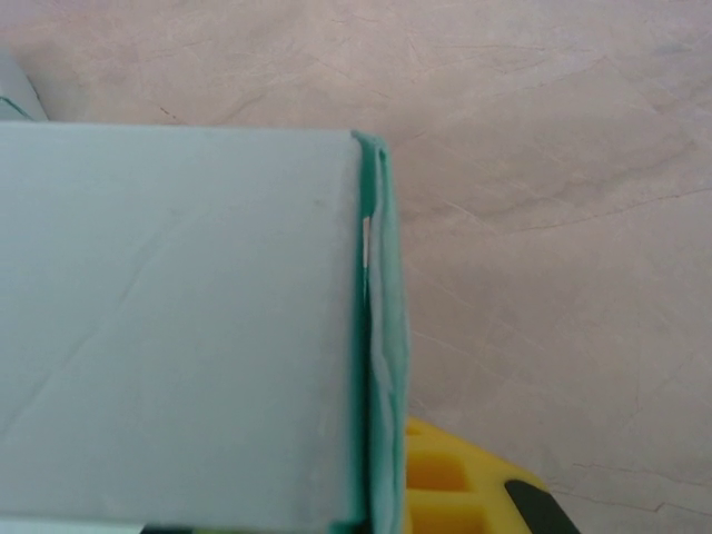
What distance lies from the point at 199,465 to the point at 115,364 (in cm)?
2.0

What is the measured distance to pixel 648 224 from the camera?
0.557 ft

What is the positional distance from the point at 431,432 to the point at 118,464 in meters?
0.050

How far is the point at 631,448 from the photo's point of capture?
14.3cm

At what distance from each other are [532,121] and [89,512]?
0.699 feet

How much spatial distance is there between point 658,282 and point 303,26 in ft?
0.793

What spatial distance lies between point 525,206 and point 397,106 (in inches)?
3.43

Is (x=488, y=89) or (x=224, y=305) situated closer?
(x=224, y=305)

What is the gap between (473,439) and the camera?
0.514 ft

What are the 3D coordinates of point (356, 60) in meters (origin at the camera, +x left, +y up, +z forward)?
(-0.003, 0.119, 0.249)

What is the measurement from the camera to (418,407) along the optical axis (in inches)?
6.52

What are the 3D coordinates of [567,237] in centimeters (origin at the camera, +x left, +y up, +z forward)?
(-8.8, 1.3, 17.6)

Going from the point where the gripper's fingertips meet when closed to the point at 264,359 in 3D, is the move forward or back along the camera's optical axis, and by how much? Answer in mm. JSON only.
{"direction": "back", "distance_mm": 31}

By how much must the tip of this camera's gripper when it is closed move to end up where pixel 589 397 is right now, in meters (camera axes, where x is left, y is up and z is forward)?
(-0.082, -0.010, 0.059)

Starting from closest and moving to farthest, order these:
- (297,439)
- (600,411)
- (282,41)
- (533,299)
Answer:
1. (297,439)
2. (600,411)
3. (533,299)
4. (282,41)

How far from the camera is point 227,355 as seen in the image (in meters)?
0.062

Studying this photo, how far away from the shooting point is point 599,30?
8.36 inches

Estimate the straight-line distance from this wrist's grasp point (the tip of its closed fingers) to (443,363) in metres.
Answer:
0.085

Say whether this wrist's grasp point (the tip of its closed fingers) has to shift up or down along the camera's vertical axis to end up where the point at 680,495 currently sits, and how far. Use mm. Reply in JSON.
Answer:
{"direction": "down", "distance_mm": 36}

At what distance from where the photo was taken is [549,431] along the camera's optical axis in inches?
5.96

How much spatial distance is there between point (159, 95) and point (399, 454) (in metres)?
0.291

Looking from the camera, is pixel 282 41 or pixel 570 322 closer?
pixel 570 322

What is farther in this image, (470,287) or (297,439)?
(470,287)

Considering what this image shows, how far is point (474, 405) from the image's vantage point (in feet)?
0.528

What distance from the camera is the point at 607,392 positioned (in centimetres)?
15.1

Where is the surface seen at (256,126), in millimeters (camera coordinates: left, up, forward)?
(54, 81, 249)

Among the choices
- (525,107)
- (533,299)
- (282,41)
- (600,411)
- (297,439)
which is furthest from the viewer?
(282,41)
